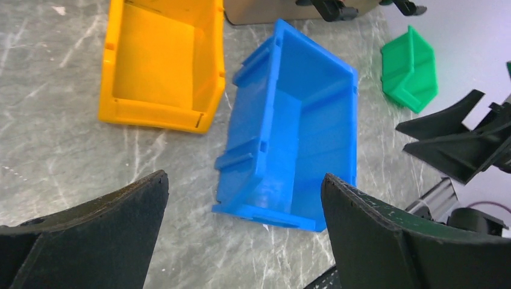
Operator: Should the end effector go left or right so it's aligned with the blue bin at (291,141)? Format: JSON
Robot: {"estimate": "right"}
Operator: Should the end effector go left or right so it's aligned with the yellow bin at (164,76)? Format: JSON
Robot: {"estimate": "left"}
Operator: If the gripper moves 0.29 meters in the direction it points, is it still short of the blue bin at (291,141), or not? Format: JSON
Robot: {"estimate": false}
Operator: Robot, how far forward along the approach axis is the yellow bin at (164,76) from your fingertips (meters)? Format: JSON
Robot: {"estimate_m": 0.203}
